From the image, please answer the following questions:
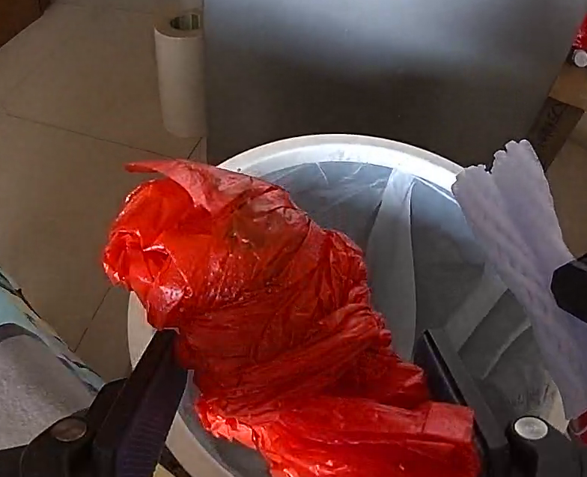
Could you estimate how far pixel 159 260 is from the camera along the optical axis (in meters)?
0.102

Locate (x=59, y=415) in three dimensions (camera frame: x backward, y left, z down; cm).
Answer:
(-13.8, 8.2, 6.3)

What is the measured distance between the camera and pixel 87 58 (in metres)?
1.131

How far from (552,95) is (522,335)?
0.703m

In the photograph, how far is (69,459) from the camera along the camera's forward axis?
0.218ft

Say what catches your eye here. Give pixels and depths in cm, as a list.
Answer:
- crumpled red plastic bag (278, 316): 10.1 cm

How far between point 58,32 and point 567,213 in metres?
1.528

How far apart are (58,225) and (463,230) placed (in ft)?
2.459

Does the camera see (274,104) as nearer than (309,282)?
No

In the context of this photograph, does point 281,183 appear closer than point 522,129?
Yes

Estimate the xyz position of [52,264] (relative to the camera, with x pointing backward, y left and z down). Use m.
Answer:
(-0.744, 0.432, 0.051)

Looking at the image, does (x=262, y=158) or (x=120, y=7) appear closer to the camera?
(x=262, y=158)

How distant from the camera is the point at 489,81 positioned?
1.679 feet

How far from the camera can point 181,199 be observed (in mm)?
106

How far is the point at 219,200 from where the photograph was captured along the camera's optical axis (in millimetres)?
105

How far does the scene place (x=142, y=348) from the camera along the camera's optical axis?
0.199 m

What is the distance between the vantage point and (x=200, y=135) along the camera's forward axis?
96.2cm

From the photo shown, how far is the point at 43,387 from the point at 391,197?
0.807 ft
